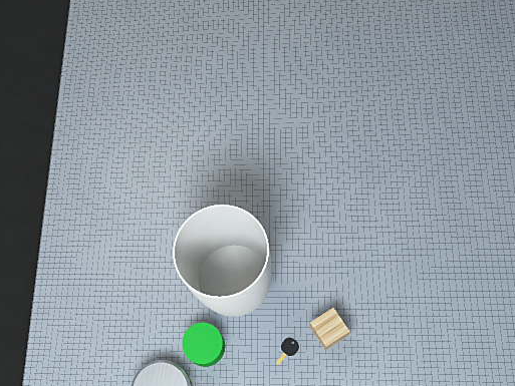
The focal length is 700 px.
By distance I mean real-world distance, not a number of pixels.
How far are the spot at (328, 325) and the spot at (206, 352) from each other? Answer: 172 mm
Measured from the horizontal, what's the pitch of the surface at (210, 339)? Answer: 0 deg
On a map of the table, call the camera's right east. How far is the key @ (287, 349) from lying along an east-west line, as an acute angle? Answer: 52 deg
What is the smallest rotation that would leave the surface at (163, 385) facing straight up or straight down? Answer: 0 deg
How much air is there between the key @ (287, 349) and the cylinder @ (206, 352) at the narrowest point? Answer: 75 mm
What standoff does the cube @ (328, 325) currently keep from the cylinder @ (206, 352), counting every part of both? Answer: 123 mm
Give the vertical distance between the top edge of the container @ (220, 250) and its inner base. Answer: 161 mm
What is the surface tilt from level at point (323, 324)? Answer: 0 deg
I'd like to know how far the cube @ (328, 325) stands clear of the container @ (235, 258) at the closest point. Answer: 71 mm
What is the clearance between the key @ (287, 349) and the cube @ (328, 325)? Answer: 26 mm
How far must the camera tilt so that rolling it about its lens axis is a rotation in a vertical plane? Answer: 69 deg
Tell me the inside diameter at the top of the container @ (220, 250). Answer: 118 mm
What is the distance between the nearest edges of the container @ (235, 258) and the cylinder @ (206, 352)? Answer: 19 mm
